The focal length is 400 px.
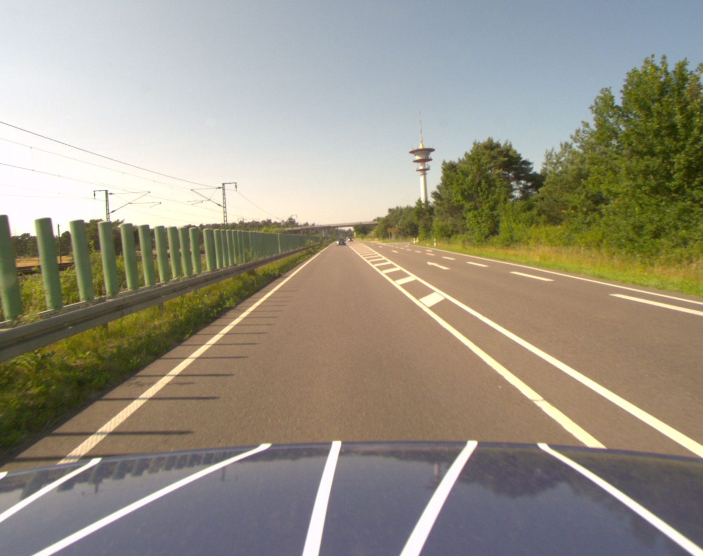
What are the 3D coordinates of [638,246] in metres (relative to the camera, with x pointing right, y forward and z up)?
(10.89, 15.68, 1.27)

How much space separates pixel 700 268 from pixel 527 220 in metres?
16.2

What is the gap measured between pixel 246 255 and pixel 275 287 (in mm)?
2714

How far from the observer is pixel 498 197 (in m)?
36.5

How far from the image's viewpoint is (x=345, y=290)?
41.9ft

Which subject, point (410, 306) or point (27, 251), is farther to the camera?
point (410, 306)

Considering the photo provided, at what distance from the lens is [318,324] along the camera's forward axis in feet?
25.5

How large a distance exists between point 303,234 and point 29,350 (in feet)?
117

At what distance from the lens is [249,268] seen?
1462cm

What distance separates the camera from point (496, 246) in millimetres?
31683

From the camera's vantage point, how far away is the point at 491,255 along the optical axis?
1190 inches

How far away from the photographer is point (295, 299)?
1094 cm

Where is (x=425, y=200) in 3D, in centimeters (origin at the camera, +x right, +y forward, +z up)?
(1385, 7581, 1481)

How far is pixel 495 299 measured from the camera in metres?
10.3

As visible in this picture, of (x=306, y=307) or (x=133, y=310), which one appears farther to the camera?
(x=306, y=307)

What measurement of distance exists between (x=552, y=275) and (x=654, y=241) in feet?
15.1

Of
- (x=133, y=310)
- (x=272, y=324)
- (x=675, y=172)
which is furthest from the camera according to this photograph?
(x=675, y=172)

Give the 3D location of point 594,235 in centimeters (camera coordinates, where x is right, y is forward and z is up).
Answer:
(1174, 1982, 214)

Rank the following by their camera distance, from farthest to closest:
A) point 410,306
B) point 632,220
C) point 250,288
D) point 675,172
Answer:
point 632,220, point 675,172, point 250,288, point 410,306

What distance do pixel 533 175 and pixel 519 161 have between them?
3.53 metres

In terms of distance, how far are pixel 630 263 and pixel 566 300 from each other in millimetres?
7725

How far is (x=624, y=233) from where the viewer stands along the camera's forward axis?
1762 centimetres

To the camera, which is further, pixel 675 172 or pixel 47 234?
pixel 675 172
